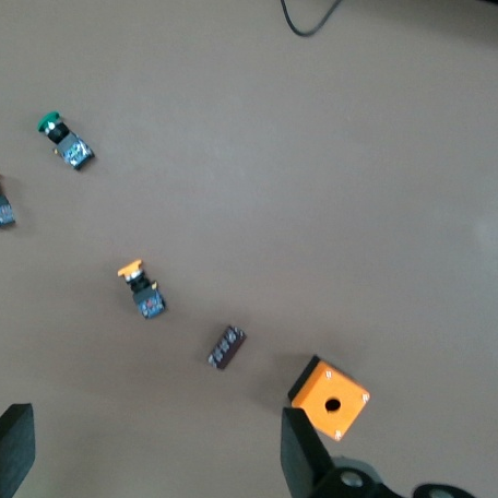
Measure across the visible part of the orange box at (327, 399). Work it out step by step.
Physical size ~ 9.1 cm
Endpoints: (298, 379), (355, 418)
Apparent size = sqrt((355 - 298)**2 + (418 - 379)**2) = 69 px
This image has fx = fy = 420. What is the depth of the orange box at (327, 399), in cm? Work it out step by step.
Distance from the camera = focal length * physical size / apparent size = 420 * 9.1 / 69 = 55.4 cm
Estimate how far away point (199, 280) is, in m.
0.621
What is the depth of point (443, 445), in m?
0.635
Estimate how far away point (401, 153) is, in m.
0.592
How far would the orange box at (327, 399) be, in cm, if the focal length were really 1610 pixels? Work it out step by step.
Distance from the camera = focal length * physical size / apparent size = 1610 * 9.1 / 69 = 212.3 cm
